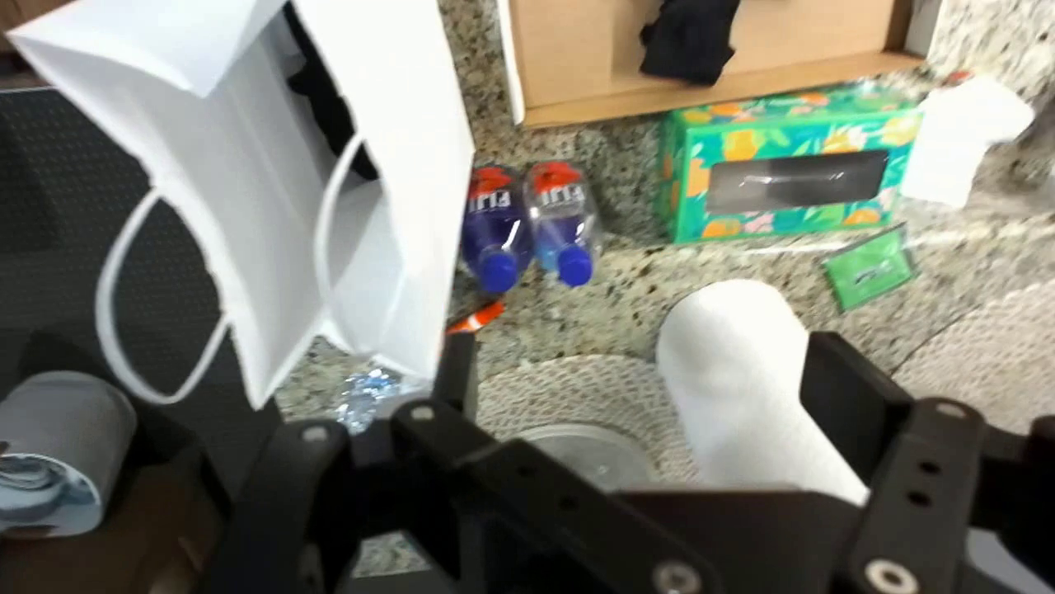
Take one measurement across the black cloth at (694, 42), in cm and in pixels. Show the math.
Physical size ≈ 8.2 cm
Endpoints: (642, 42), (729, 42)
Size in pixels = 729 - 642 = 87 px
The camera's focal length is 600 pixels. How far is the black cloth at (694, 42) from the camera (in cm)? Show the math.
Distance from the camera = focal length * physical size / size in pixels = 600 * 8.2 / 87 = 56.6 cm
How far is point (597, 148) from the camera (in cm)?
64.8
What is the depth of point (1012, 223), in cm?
62.7
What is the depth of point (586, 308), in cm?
62.3
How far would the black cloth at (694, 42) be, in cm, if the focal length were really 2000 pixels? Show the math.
Distance from the camera = focal length * physical size / size in pixels = 2000 * 8.2 / 87 = 188.5 cm
